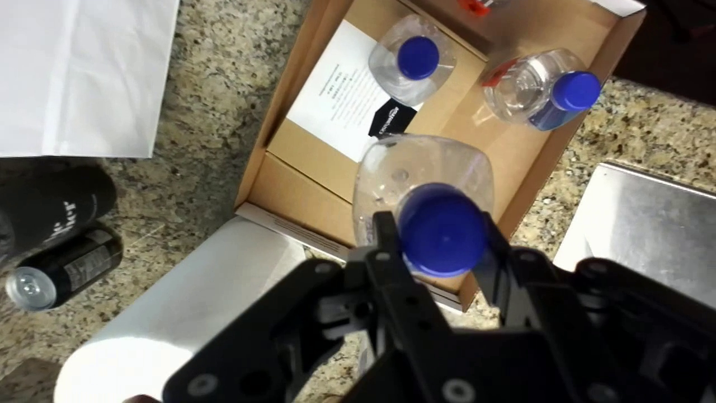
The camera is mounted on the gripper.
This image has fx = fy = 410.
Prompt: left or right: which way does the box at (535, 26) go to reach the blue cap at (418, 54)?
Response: Left

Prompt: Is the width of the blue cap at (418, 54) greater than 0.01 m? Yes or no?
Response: Yes

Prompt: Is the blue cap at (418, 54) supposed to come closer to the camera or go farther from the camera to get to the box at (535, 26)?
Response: Farther

